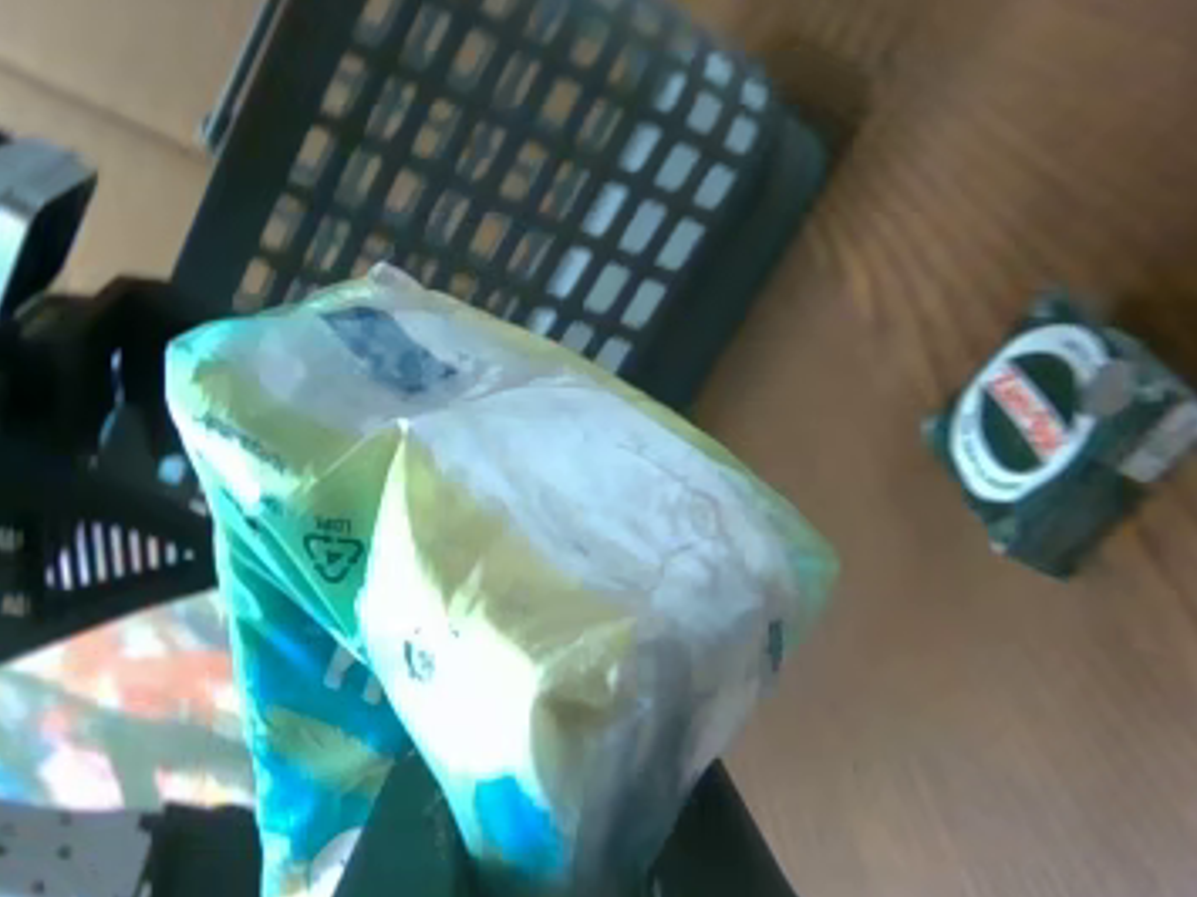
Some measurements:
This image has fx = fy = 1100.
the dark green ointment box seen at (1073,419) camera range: 11.6 in
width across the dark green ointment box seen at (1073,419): 2.5 in
